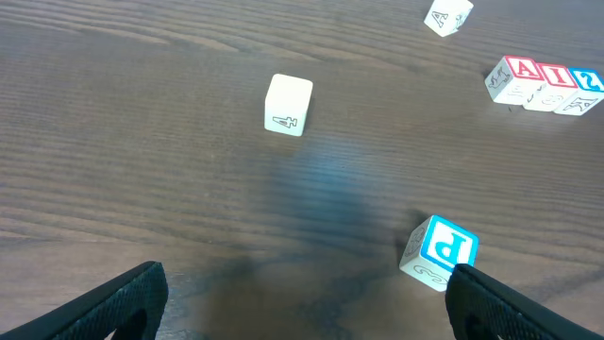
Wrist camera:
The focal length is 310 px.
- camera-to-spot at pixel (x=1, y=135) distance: 8.0 inches
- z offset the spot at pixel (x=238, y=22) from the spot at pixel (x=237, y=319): 5.2 inches
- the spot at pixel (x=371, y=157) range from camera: 9.2 inches
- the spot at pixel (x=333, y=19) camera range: 12.6 inches
